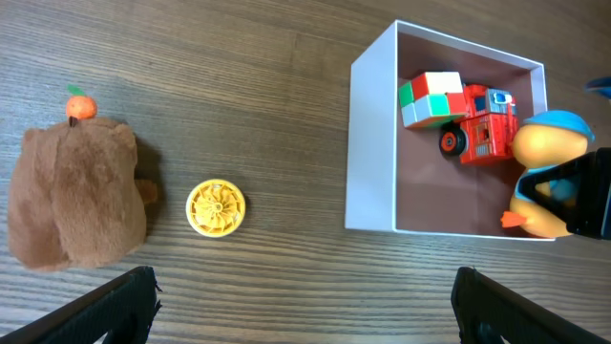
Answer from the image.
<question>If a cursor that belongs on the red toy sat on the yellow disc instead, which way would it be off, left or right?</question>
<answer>Left.</answer>
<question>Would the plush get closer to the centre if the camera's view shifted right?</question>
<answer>No.</answer>
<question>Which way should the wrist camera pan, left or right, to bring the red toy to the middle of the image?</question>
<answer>Right.</answer>
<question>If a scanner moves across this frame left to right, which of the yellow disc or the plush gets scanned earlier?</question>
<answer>The plush.</answer>
